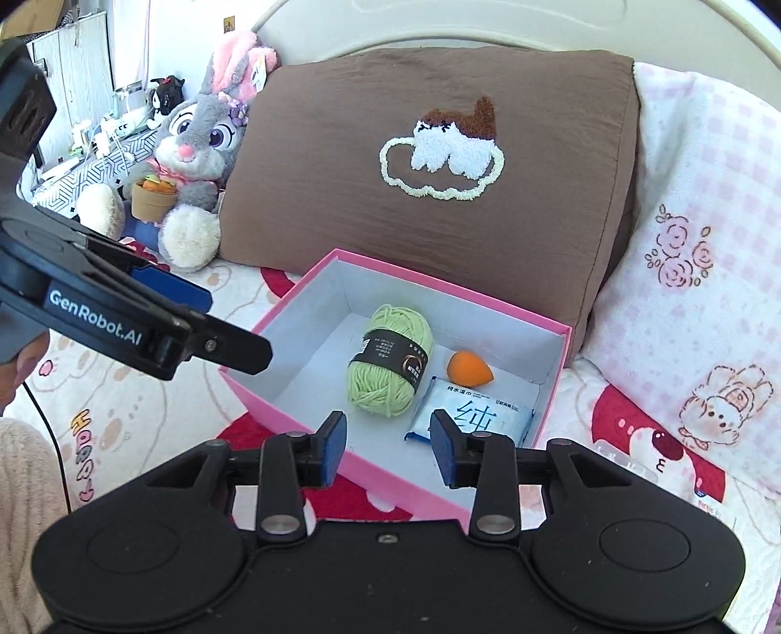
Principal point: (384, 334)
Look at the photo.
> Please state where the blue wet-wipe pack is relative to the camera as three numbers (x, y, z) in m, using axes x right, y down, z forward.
[0.090, 0.082, 0.374]
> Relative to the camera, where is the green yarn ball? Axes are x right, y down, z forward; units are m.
[0.003, 0.039, 0.362]
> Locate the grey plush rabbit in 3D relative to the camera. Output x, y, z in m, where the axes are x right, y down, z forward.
[-0.352, -0.326, 0.548]
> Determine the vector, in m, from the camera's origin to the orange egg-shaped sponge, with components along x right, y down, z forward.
[0.093, 0.033, 0.399]
